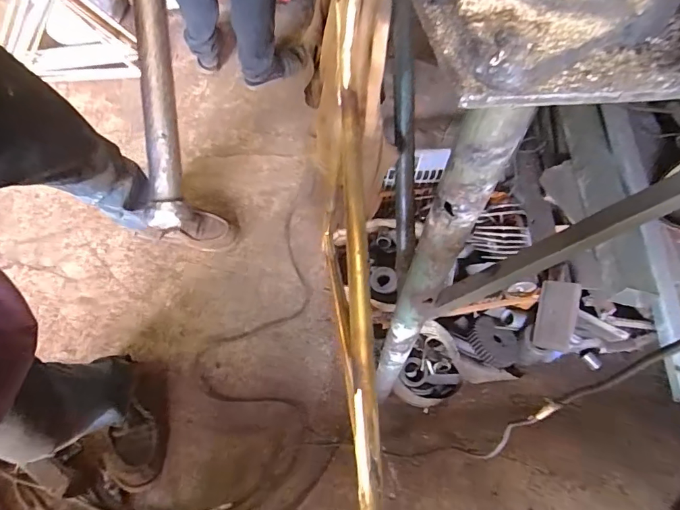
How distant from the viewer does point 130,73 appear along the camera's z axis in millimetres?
1442

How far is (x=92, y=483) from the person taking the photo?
0.859m

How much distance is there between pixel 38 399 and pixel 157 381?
1.633 feet

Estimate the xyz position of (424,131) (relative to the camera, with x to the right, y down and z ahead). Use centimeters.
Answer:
(23.5, -34.4, 120.7)

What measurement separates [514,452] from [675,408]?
1.241ft

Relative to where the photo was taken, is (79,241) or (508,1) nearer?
(508,1)

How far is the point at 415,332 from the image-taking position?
2.159ft

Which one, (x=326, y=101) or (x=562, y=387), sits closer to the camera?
(x=326, y=101)

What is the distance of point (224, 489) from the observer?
0.911 m

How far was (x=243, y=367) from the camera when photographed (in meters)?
1.043

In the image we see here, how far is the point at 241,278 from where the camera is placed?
1154 mm

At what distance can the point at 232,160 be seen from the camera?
134.4 cm

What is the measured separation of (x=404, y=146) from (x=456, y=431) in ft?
2.323

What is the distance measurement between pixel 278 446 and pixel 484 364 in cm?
49.4

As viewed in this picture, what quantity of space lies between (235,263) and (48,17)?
1046 millimetres

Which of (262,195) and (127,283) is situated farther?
(262,195)

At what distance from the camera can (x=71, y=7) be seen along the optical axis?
1.358 meters

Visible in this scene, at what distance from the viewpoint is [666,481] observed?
2.943 ft

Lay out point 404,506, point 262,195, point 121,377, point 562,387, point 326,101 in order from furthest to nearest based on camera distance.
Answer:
point 262,195
point 562,387
point 404,506
point 121,377
point 326,101

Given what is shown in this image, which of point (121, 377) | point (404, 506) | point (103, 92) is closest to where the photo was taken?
point (121, 377)

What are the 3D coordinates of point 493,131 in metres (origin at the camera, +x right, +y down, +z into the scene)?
(0.114, -0.092, 0.324)

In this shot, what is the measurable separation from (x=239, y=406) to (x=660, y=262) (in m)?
0.953

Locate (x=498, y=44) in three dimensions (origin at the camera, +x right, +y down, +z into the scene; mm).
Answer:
(79, -105, 217)
